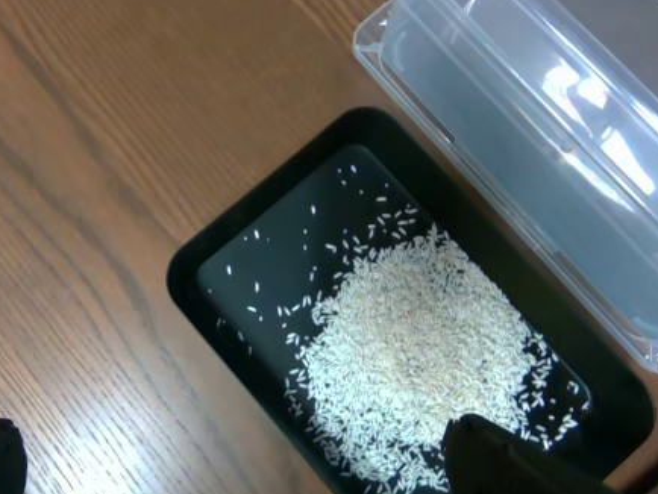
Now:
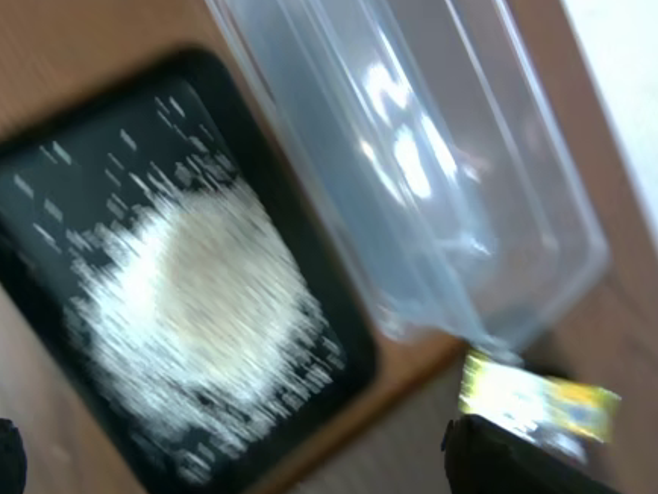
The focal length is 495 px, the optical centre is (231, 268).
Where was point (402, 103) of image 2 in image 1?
[600, 101]
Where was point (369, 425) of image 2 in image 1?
[654, 483]
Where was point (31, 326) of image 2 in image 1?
[253, 397]
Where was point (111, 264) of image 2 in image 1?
[320, 332]
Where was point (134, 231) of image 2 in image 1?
[337, 296]
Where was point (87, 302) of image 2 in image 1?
[304, 371]
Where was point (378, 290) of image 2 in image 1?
[625, 316]
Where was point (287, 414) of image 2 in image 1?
hidden
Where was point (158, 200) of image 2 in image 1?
[354, 263]
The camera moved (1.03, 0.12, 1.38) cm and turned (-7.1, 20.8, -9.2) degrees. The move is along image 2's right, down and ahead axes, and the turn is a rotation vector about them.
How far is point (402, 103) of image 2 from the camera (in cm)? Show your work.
Same point in image 1: (600, 101)
Lens distortion: small
Corrected for the turn = (600, 101) rotated by (7.1, -20.8, 9.2) degrees = (403, 107)
Shift in y = 107 - 103 = 4 px, too small to triangulate
Depth by eye ~ 40.2 cm
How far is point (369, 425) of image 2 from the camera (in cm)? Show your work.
Same point in image 1: (654, 483)
Lens distortion: small
Corrected for the turn = (654, 483) rotated by (7.1, -20.8, 9.2) degrees = (374, 419)
Shift in y = 419 - 425 = -6 px, too small to triangulate
Depth by eye ~ 40.0 cm
